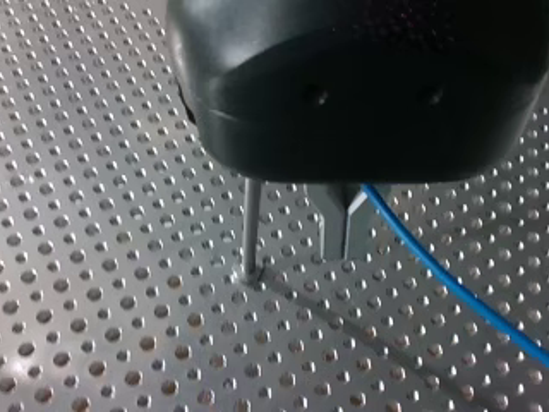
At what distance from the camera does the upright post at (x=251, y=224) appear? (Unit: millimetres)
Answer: 274 millimetres
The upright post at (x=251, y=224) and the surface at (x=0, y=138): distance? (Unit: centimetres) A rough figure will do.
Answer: 21 centimetres
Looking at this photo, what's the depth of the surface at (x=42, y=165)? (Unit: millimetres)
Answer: 356 millimetres
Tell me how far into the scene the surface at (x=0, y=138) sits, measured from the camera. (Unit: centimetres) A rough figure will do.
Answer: 37 centimetres
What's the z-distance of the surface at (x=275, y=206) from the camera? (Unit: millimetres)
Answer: 351 millimetres
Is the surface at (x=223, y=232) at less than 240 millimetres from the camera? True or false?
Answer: False
